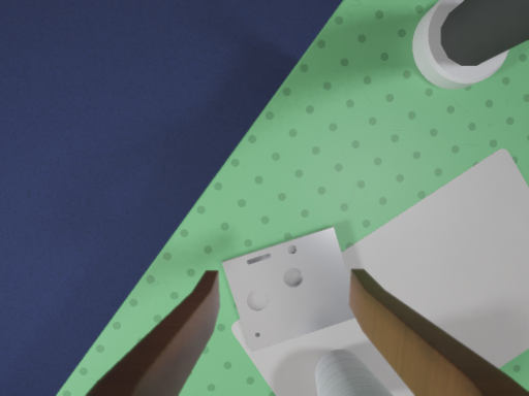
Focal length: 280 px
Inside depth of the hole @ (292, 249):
0.6 cm
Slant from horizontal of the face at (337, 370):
82°
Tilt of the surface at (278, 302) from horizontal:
0°
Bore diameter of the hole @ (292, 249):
0.9 cm
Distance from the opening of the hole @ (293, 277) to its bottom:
0.9 cm
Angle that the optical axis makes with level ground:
86°
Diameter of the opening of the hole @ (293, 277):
2.0 cm
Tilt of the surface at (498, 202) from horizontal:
0°
